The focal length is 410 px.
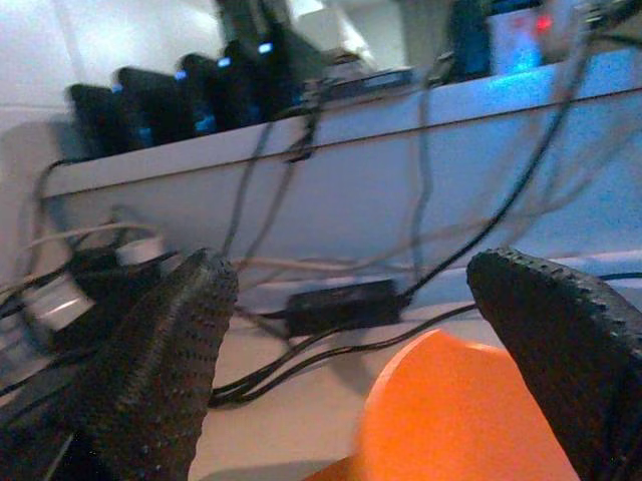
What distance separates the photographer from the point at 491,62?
1.463 ft

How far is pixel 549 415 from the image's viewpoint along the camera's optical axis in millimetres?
74

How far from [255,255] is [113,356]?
0.451 meters

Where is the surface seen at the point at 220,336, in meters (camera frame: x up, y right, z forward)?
(-0.021, -0.023, 0.090)

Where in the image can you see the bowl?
(451,410)

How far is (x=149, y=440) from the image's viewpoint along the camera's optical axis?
0.200ft

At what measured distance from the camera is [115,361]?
63 millimetres

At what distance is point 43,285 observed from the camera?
439 mm

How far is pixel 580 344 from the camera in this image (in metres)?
0.065

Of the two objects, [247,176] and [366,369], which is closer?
[366,369]

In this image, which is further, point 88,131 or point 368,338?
point 88,131

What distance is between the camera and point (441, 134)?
0.408m

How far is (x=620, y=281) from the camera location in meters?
0.410

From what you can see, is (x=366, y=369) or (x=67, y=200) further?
(x=67, y=200)

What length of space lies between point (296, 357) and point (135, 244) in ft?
0.776

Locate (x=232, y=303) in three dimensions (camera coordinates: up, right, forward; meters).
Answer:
(-0.015, -0.023, 0.100)

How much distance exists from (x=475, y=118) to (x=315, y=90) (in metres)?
0.159

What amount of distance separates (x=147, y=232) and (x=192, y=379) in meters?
0.514
